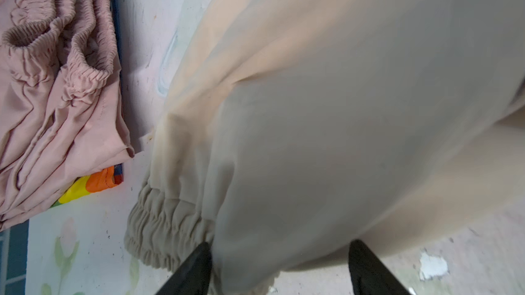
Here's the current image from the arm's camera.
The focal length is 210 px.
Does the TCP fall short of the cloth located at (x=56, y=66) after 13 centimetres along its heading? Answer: yep
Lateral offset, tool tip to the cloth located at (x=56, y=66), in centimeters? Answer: 22.5 centimetres to the left
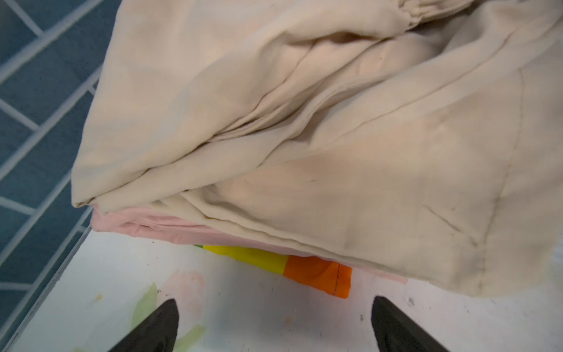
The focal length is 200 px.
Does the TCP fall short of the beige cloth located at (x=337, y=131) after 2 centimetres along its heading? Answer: yep
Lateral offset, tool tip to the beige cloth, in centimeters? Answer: 3.5 centimetres to the right
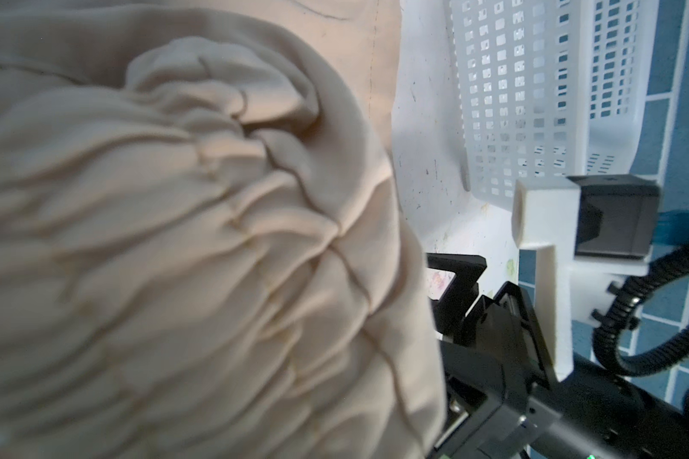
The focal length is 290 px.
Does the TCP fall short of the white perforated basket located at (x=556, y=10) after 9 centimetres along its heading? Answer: yep
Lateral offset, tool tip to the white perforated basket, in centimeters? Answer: 17.3 centimetres to the right
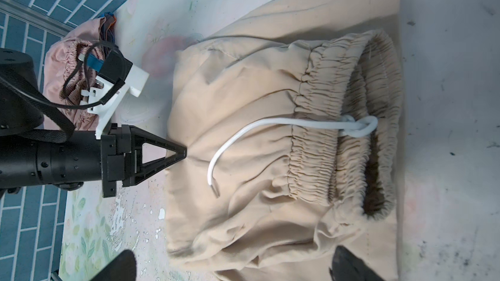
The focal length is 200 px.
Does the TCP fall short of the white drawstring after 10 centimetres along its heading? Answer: nope
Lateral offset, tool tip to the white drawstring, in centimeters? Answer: 9.1 centimetres to the right
